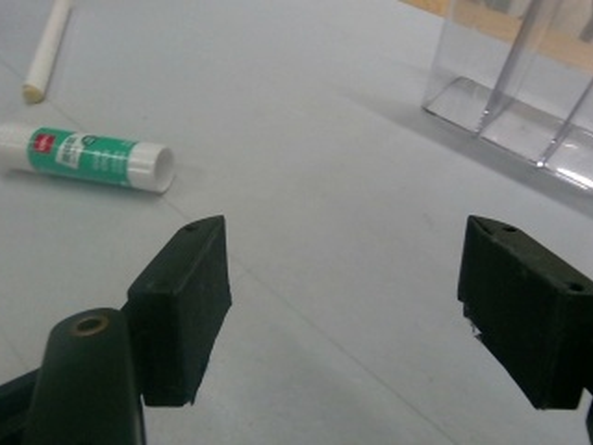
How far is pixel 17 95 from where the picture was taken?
281 mm

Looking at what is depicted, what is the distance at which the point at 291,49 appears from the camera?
1.049ft

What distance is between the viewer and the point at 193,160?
0.24m

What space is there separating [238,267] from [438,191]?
0.388ft

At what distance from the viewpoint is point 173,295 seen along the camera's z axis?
0.07 metres

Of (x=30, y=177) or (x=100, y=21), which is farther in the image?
(x=100, y=21)

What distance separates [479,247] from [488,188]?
0.502 feet

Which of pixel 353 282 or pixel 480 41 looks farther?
pixel 480 41

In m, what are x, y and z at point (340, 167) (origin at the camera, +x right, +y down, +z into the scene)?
(0.026, -0.032, 0.236)

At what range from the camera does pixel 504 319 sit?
82 mm

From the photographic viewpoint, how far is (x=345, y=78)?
294 mm

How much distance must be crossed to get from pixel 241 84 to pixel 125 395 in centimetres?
26.7

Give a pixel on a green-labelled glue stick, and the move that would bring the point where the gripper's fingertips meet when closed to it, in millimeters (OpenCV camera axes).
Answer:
[80,158], offset (-123, -39, 98)

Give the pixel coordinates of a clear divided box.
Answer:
[566, 102]

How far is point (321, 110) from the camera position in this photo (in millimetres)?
271

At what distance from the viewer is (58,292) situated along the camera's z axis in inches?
7.30

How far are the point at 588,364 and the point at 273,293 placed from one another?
0.431ft

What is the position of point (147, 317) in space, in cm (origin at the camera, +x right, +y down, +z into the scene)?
(-2.5, 1.6, 6.9)

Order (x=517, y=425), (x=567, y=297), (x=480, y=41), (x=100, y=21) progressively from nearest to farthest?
(x=567, y=297), (x=517, y=425), (x=480, y=41), (x=100, y=21)
